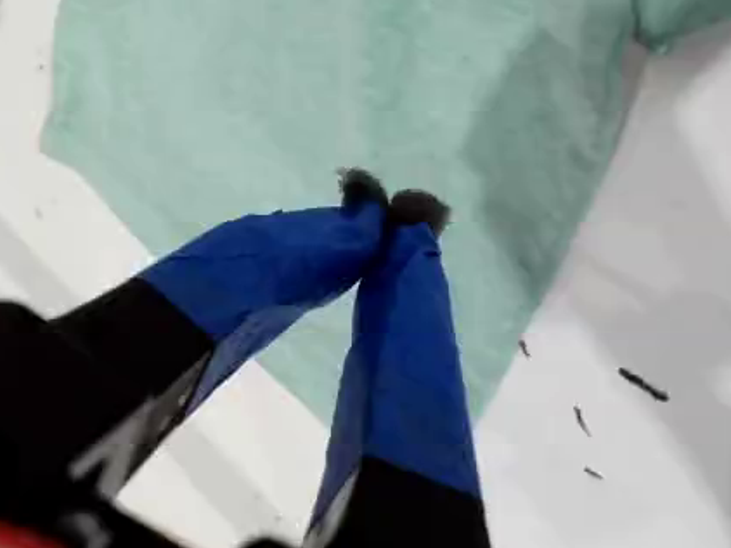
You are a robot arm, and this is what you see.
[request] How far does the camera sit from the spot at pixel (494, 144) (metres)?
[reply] ~0.253 metres
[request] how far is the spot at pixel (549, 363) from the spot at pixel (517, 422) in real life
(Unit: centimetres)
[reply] ~2.4 centimetres
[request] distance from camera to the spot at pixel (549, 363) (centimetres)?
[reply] ~25.9 centimetres
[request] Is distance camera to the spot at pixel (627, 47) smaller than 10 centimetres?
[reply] nope
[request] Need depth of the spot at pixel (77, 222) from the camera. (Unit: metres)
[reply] ~0.409 metres
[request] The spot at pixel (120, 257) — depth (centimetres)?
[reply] ~39.5 centimetres
